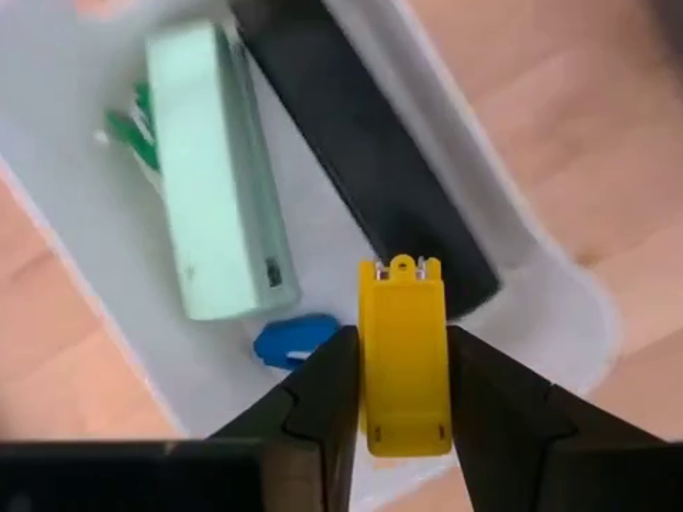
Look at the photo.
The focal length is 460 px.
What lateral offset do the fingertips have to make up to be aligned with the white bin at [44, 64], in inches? It comes to 4.8 in to the left.
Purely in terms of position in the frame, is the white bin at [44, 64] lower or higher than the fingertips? The white bin at [44, 64] is higher in the frame.
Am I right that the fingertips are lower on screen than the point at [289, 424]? No.
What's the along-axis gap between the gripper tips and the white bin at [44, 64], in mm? Roughly 81 mm.
